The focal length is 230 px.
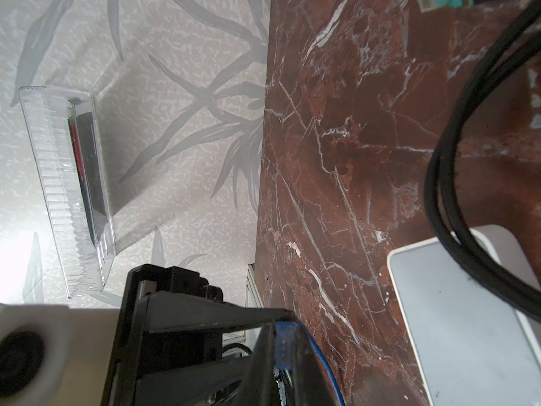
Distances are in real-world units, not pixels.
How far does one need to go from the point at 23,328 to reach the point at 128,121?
497 millimetres

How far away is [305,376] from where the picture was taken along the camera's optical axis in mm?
65

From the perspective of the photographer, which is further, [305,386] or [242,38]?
[242,38]

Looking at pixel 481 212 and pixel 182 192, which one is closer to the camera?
pixel 481 212

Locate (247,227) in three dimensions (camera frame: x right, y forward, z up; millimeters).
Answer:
(-65, 662, -66)

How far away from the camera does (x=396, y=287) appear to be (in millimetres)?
161

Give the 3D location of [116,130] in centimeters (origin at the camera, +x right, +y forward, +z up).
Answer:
(-31.5, 48.6, 13.9)

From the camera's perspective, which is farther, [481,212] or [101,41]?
[101,41]

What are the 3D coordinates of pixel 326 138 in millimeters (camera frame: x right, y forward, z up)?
(68, 277, 74)

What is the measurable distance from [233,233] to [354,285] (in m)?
0.46

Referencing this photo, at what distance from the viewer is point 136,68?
45.9 cm

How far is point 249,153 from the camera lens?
1.915 ft

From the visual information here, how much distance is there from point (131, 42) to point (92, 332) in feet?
1.64

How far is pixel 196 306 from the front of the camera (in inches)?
5.07

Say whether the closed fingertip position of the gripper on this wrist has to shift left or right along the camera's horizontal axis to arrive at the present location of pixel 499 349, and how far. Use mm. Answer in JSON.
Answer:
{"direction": "right", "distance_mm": 108}

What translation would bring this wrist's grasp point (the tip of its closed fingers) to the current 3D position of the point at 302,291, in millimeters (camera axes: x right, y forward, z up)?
(47, 265, -80)

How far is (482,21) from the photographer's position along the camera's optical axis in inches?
4.90

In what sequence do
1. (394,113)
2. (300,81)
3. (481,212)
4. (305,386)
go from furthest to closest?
(300,81)
(394,113)
(481,212)
(305,386)

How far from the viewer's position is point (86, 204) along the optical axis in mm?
412

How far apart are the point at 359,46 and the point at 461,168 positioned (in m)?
0.15

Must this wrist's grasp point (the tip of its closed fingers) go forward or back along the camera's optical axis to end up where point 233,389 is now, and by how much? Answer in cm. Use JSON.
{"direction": "forward", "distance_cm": 4.2}

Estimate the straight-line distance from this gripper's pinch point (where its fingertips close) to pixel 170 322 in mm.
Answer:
67

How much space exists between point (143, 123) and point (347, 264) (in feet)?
1.59

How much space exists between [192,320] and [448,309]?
145mm

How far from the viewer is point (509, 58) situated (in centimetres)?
10.5

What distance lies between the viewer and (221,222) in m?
0.63

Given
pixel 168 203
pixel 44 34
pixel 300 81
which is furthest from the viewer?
pixel 168 203
